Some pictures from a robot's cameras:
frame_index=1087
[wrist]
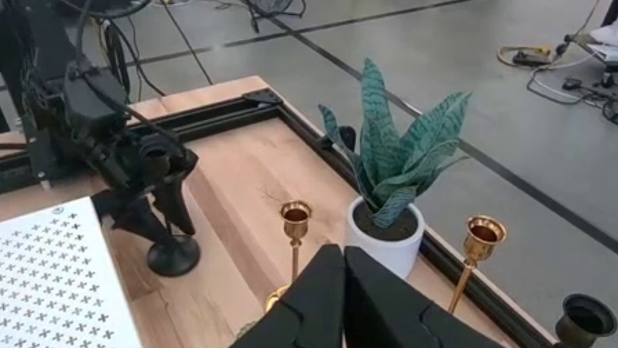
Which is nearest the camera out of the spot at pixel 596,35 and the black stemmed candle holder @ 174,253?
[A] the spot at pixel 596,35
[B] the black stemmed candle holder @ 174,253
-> B
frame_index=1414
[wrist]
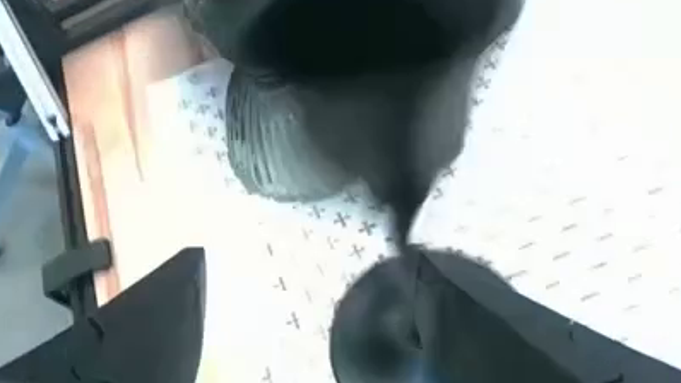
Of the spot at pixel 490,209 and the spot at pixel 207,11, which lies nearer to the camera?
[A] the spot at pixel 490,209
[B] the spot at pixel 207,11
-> B
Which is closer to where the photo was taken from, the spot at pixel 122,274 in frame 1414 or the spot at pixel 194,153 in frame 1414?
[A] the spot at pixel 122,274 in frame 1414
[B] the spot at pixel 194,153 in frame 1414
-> B
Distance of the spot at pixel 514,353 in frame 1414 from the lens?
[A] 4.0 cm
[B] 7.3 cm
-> B
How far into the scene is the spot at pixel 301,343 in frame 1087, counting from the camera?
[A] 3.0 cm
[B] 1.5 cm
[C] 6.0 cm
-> C
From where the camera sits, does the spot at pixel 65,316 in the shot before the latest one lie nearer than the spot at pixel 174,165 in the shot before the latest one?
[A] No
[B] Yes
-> B
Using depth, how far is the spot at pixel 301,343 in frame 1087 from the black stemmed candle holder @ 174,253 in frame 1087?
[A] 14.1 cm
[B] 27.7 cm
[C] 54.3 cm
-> C
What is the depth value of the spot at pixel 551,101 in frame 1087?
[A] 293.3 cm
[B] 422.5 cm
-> A
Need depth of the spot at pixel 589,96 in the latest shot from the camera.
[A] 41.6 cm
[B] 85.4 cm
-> A
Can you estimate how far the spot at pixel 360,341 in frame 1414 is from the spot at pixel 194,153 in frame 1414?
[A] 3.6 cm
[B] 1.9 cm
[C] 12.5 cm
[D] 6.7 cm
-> C
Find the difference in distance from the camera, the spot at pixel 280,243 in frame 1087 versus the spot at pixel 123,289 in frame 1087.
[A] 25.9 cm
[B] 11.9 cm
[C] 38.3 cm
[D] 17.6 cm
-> A
